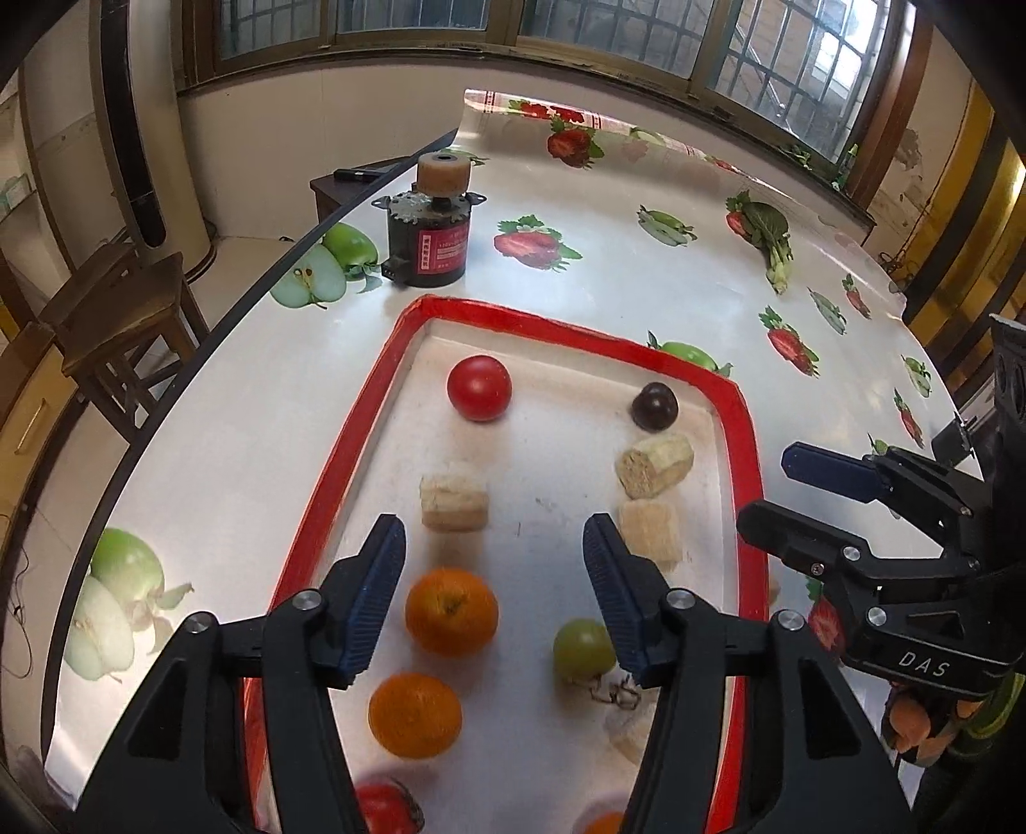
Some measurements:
Prompt: If I tell someone to run a cable straight from the camera to one object, which needs more cable, the green grape located at (582, 648) or the tomato located at (479, 388)?
Response: the tomato

Prompt: If y increases upward from the bottom of the image, is the y of the tomato located at (479, 388) minus the y of the green grape located at (582, 648) positive or negative?
Response: positive

Prompt: In image coordinates where y increases downward, which object has the bigger y value: the green grape located at (582, 648) or the tomato located at (479, 388)?
Response: the green grape

